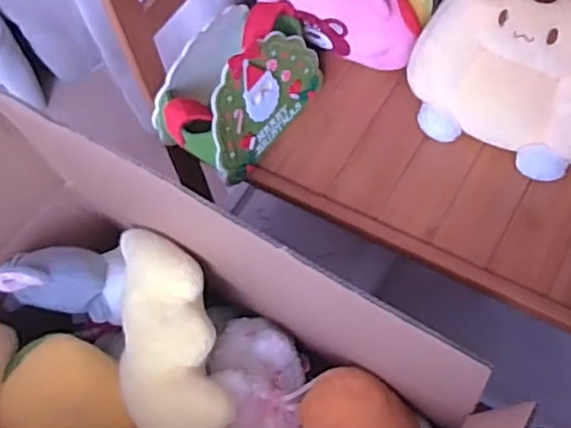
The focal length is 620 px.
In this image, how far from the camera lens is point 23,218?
0.824m

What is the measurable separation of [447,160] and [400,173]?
0.050 meters

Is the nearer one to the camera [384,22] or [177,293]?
[384,22]

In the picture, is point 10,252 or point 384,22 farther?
point 10,252

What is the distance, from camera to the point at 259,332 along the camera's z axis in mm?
841

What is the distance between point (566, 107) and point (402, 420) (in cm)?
40.8

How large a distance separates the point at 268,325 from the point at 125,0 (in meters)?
0.470

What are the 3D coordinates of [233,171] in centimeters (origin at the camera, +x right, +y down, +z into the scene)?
(-4.8, -4.2, 61.9)

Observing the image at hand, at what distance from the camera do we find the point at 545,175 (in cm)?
57.5

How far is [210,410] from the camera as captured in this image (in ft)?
2.292

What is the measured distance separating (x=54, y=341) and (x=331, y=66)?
1.569 ft

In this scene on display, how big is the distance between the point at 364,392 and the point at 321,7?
1.418ft

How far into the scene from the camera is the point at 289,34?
0.635 m

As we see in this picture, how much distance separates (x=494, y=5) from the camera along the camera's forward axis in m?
0.535

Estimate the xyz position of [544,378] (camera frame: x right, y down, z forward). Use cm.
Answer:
(36.4, 23.1, 82.6)

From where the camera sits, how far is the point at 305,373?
2.707 feet

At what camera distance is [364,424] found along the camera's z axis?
0.709 meters

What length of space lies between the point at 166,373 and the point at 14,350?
0.208 metres

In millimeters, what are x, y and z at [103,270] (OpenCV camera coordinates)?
(-228, 72, 829)

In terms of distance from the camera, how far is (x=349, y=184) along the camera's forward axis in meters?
0.633
